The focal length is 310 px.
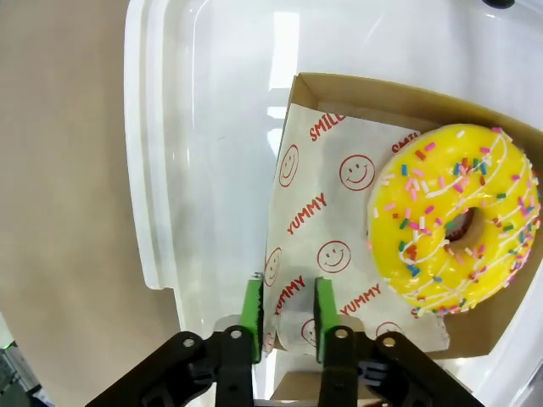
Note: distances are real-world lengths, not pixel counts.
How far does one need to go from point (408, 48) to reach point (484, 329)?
0.164 meters

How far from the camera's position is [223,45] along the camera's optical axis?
12.8cm

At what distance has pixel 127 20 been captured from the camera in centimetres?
11.0

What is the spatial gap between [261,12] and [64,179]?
0.525 ft

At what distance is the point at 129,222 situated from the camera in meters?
0.177

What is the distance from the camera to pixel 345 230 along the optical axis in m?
0.149

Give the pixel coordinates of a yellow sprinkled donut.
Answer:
(458, 220)

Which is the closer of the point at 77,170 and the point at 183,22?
the point at 183,22

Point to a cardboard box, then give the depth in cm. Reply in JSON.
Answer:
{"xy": [382, 94], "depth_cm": 11.5}

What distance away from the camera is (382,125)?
0.441 feet

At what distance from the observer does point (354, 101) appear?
0.129 meters

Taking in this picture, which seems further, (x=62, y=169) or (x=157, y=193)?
(x=62, y=169)

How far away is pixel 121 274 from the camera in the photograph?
19.1cm

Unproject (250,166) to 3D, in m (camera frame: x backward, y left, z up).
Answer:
(-0.148, 0.010, 0.021)

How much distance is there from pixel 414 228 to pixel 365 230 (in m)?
0.034

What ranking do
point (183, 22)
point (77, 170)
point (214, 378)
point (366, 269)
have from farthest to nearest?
point (77, 170)
point (366, 269)
point (183, 22)
point (214, 378)

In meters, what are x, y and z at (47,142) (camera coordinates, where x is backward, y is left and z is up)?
(-0.165, 0.152, 0.046)

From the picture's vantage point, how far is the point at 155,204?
0.142 m

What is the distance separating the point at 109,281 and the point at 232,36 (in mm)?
177
